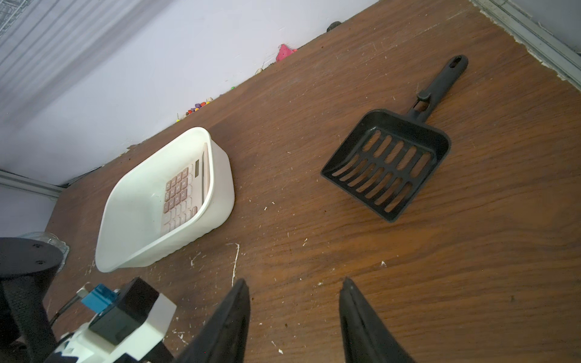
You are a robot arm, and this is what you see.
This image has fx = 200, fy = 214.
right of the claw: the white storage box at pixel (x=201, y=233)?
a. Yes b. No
b. No
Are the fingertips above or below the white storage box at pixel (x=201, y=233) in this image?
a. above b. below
b. below
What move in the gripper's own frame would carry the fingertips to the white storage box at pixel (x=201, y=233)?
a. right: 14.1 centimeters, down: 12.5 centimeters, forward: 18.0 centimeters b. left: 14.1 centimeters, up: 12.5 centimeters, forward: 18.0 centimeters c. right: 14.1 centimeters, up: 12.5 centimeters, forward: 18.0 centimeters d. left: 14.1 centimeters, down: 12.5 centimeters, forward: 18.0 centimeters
d. left: 14.1 centimeters, down: 12.5 centimeters, forward: 18.0 centimeters
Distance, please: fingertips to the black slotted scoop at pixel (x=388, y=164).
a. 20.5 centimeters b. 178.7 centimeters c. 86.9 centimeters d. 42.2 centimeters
a. 20.5 centimeters
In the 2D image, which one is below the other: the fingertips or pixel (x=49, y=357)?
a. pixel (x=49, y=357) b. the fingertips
a. pixel (x=49, y=357)
